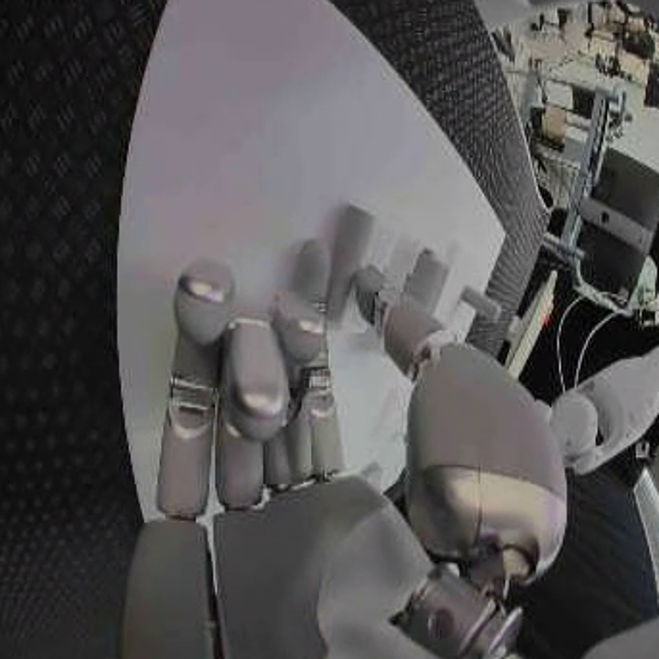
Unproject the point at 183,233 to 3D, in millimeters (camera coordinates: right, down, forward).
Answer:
(-56, -29, 87)

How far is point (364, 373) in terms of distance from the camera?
20.3cm

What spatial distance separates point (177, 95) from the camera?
0.065m

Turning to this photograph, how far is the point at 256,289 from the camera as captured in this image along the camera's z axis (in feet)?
0.386

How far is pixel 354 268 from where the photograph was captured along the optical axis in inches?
5.47

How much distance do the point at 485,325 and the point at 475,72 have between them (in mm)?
343

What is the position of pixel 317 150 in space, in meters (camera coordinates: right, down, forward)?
(-0.006, -0.065, 0.106)

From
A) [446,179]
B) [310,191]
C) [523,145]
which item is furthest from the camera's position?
[523,145]

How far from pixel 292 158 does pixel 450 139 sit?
5.18 inches

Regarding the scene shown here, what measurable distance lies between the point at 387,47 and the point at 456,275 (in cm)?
17.6

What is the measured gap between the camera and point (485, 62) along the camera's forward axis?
14.5cm

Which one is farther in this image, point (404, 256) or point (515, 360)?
point (515, 360)

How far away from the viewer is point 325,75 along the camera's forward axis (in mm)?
92

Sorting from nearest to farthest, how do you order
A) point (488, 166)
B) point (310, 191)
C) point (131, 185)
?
point (131, 185)
point (310, 191)
point (488, 166)

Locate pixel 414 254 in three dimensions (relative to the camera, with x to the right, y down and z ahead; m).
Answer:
(0.054, -0.039, 0.159)

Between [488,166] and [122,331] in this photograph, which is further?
[488,166]

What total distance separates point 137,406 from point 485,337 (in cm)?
51.1

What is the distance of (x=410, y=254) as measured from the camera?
158mm

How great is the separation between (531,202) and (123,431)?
1.837ft

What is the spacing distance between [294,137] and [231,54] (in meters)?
0.038

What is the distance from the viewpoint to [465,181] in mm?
187

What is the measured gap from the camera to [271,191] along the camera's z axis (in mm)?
102

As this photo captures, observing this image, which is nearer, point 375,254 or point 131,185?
point 131,185
